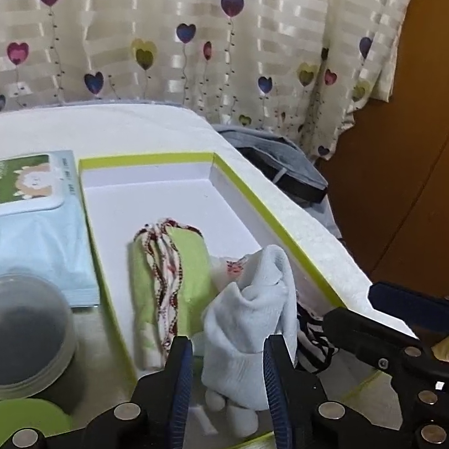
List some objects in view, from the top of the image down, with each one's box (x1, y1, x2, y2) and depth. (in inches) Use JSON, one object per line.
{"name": "gray backpack", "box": [212, 124, 341, 238], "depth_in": 30.9}
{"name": "green cloth", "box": [130, 228, 217, 338], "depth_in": 8.3}

